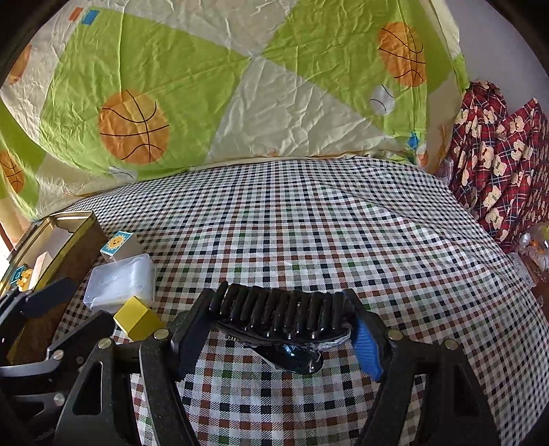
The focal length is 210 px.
Is the black ribbed hair clip @ (278,310) further back in the scene than the point at (299,255)? (yes/no)
Answer: no
Tell me how far into the scene the point at (413,240) sits, measured from the camera. [inches]
Answer: 8.4 inches
Checking: how far is the black ribbed hair clip @ (278,310) from the point at (419,126), in inches?
Answer: 19.1 inches
the camera and the checked cloth @ (309,223) more than 20 inches apart? (yes/no)
Answer: no
